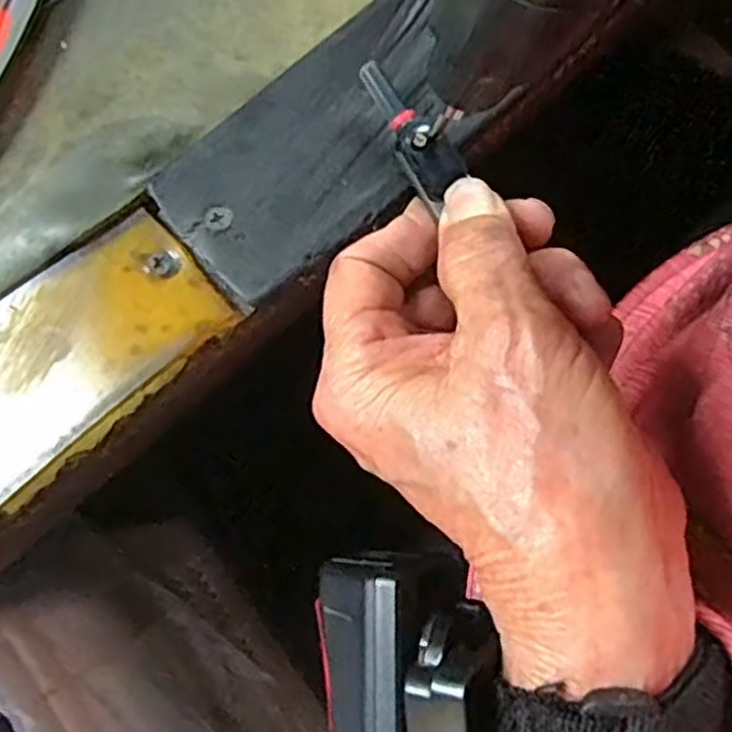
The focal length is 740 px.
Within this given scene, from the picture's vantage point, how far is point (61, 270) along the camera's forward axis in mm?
212

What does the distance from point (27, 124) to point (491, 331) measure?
15.6cm

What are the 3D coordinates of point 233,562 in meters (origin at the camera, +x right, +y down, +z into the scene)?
(-0.077, 0.114, 0.439)

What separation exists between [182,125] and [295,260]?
0.187 feet

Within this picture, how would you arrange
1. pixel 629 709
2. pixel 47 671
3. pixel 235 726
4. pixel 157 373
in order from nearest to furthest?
pixel 629 709 → pixel 157 373 → pixel 47 671 → pixel 235 726

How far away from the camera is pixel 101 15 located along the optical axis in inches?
8.93

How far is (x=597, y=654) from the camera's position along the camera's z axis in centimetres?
14.8

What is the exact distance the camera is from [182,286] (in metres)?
0.214

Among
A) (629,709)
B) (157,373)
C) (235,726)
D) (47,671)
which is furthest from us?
(235,726)

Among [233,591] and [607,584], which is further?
[233,591]

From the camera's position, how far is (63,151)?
0.708 ft

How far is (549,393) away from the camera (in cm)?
15.6

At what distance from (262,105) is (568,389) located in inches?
4.77

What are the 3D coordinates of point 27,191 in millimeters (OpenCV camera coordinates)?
(-98, -51, 214)

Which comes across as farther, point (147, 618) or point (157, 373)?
point (147, 618)

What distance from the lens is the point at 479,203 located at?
19.5cm

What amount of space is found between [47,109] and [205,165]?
0.181 feet

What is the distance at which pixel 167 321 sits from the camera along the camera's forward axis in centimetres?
21.3

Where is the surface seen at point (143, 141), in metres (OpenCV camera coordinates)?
(-0.066, -0.066, 0.217)

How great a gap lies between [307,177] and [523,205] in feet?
0.201

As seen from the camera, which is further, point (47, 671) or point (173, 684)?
point (173, 684)

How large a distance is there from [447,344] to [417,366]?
1.1 cm

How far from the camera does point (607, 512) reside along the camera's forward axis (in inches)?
5.78
